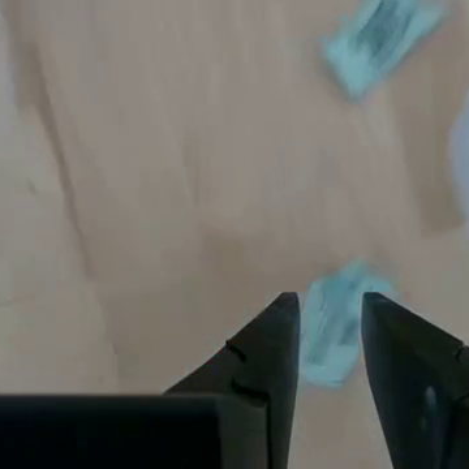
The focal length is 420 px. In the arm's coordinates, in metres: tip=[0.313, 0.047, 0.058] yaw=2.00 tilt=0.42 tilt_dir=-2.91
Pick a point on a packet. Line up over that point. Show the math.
Packet: pixel (339, 331)
Where the gripper would land: (300, 290)
Error right in the picture ≈ 0.016 m
Error up in the picture ≈ -0.017 m
Picture right, in the arm's axes = (cos(yaw), sin(yaw)) = (cos(2.00), sin(2.00)) = (-0.416, 0.909)
Picture up, in the arm's axes = (-sin(yaw), cos(yaw)) = (-0.909, -0.416)
Move = error right · picture right + error up · picture up = 0.016 · (-0.416, 0.909) + (-0.017) · (-0.909, -0.416) = (0.009, 0.022) m
Goal = tip + move = (0.313, 0.047) + (0.009, 0.022) = (0.322, 0.069) m
Length of the move = √(0.009² + 0.022²) = 0.024 m
Lined up already (within 0.02 m)? 0.024 ≥ 0.02, so no
